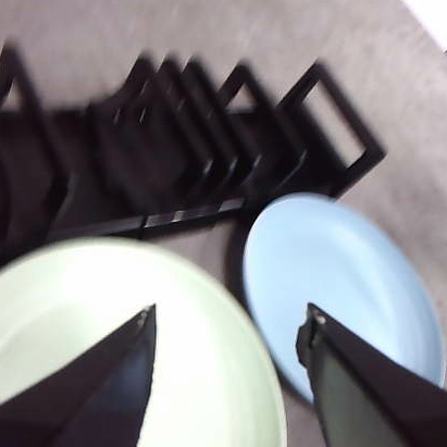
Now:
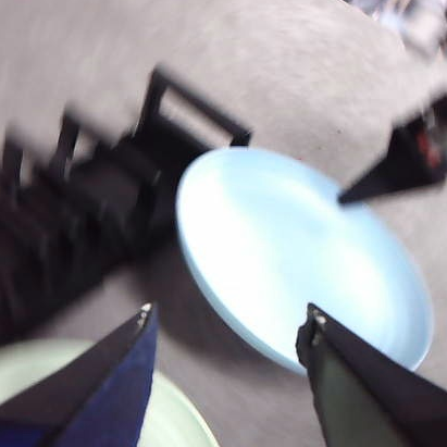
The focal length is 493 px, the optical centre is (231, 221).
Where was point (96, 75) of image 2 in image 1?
[247, 46]
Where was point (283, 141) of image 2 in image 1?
[387, 176]
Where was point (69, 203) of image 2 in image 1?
[227, 142]
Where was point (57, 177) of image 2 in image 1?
[224, 116]
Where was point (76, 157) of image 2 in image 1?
[235, 104]
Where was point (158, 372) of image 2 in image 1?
[243, 323]
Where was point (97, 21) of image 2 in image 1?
[260, 0]
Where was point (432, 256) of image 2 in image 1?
out of view
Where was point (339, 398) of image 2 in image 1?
on the gripper
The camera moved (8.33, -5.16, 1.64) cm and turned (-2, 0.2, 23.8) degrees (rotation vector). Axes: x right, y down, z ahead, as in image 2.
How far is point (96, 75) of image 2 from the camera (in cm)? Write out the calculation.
Match in image 1: (247, 46)
Lens distortion: small
Corrected for the turn = (247, 46) rotated by (2, -0.2, -23.8) degrees = (169, 36)
Parallax in x = 169 − 96 = 73 px
Pixels from centre = 169 − 231 = -62 px
Depth = (focal length × move right − pixels from centre × move ahead) ÷ parallax = (493 × 8.33 − (-62) × 1.64) ÷ 73 = (4106.69 − (-101.68)) ÷ 73 = 4208.37 ÷ 73 = 57.6 cm
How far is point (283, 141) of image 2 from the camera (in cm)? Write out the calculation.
Match in image 1: (387, 176)
Lens distortion: small
Corrected for the turn = (387, 176) rotated by (2, -0.2, -23.8) degrees = (351, 100)
Parallax in x = 351 − 283 = 68 px
Pixels from centre = 351 − 231 = 120 px
Depth = (focal length × move right − pixels from centre × move ahead) ÷ parallax = (493 × 8.33 − 120 × 1.64) ÷ 68 = (4106.69 − 196.8) ÷ 68 = 3909.89 ÷ 68 = 57.5 cm
